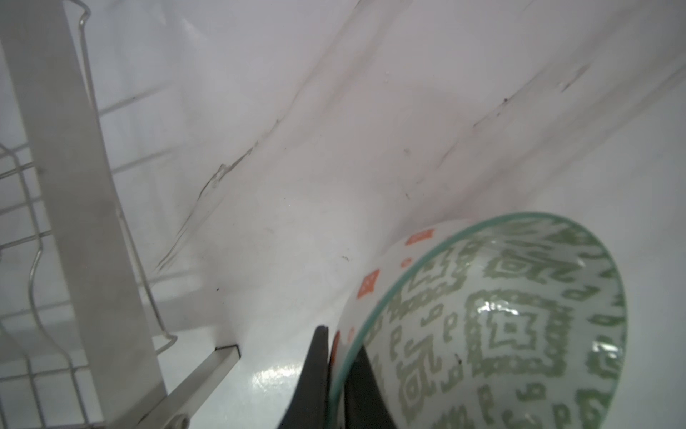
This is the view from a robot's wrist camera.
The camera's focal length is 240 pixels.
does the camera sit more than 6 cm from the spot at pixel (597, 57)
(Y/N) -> Y.
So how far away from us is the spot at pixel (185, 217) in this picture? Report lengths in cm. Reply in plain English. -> Maybe 17.4 cm.
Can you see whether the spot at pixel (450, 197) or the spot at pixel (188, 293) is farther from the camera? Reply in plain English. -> I'd go with the spot at pixel (188, 293).
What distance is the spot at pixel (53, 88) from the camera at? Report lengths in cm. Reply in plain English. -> Somewhere near 11.9 cm.
